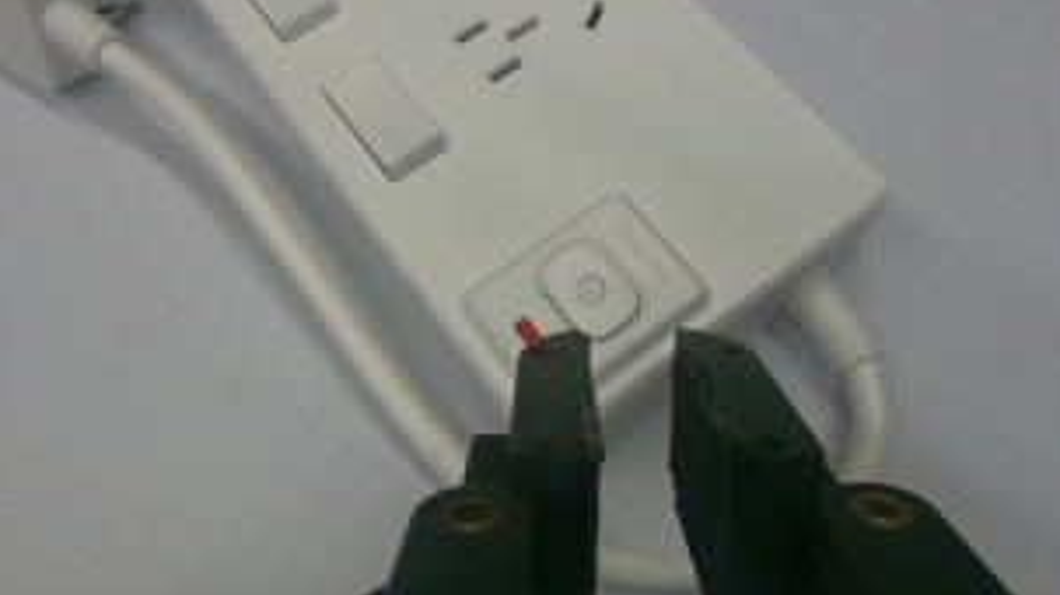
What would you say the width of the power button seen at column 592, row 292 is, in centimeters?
Around 2cm across.

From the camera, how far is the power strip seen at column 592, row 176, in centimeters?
The camera is 15cm from the power strip seen at column 592, row 176.

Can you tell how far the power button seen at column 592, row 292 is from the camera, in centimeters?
Depth: 14cm.

